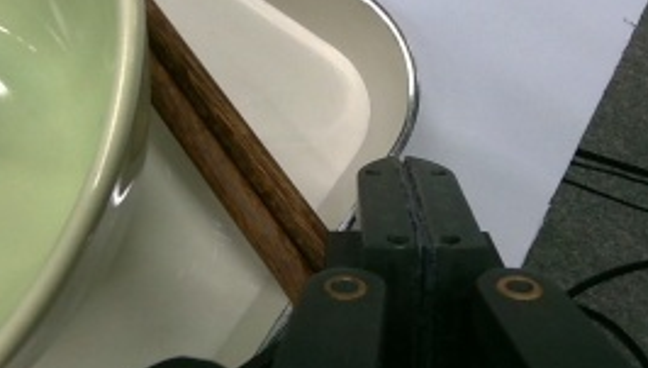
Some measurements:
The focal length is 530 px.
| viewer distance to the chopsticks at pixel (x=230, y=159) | 4.0 inches |
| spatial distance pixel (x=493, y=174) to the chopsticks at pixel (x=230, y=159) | 2.9 inches |
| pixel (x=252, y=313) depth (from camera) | 4.8 inches |
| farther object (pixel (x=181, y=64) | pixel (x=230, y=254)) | pixel (x=230, y=254) |
